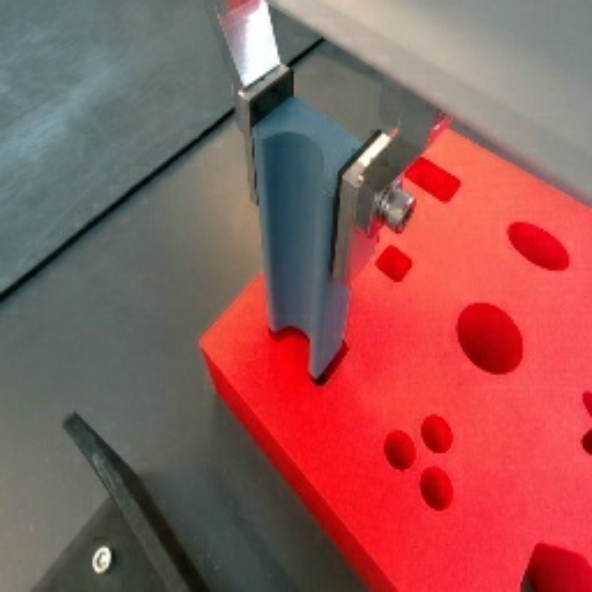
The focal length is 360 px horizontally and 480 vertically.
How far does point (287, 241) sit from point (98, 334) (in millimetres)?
186

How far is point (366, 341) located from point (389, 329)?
0.01m

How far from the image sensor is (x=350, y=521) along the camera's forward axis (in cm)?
16.1

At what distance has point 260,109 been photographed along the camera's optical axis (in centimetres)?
12.8

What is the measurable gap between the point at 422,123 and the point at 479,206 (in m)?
0.18

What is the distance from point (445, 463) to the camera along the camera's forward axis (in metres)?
0.17

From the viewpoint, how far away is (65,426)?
0.529ft

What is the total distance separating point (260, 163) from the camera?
5.28 inches

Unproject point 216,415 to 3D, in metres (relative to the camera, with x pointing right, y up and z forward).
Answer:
(-0.048, -0.059, 0.237)

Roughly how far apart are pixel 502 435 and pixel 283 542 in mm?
123

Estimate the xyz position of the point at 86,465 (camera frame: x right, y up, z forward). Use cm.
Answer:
(-12.8, -8.1, 22.6)

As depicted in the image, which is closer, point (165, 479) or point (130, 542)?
point (130, 542)

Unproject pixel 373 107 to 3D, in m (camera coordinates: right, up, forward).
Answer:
(0.089, 0.150, 0.382)

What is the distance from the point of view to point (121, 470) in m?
0.18

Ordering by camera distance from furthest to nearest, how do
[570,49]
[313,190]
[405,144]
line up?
[313,190] > [405,144] > [570,49]

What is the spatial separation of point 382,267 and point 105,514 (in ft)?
0.66

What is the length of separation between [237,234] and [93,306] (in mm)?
121

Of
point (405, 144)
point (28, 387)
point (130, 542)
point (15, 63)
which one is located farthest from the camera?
point (15, 63)

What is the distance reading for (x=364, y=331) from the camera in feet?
0.67

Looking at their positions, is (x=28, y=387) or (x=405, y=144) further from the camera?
(x=28, y=387)

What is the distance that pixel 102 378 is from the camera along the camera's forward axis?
253 millimetres

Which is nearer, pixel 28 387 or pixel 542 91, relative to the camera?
pixel 542 91

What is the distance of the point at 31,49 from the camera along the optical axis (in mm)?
304
